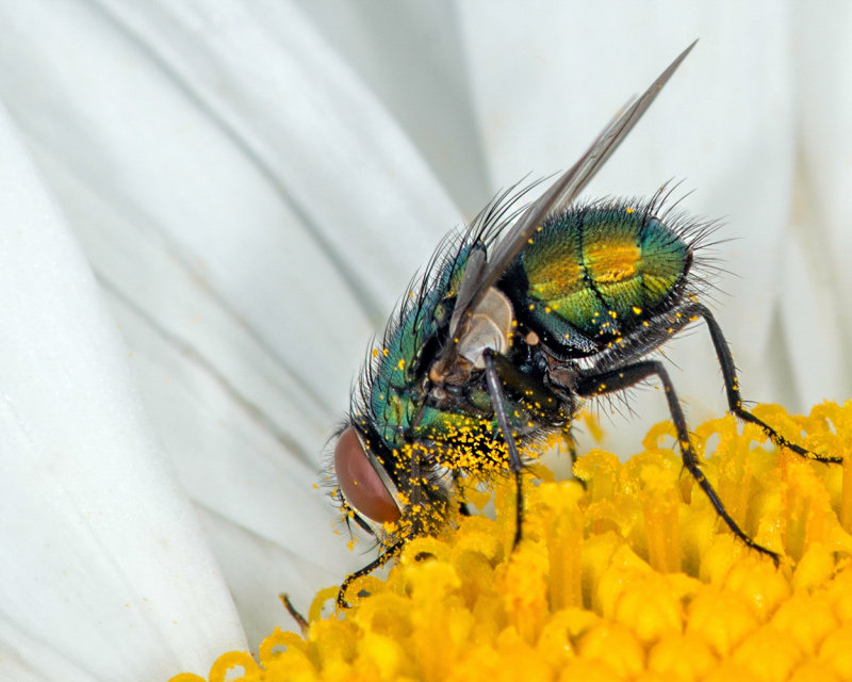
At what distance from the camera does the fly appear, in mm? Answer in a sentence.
Judging by eye, the fly is 36 mm from the camera.
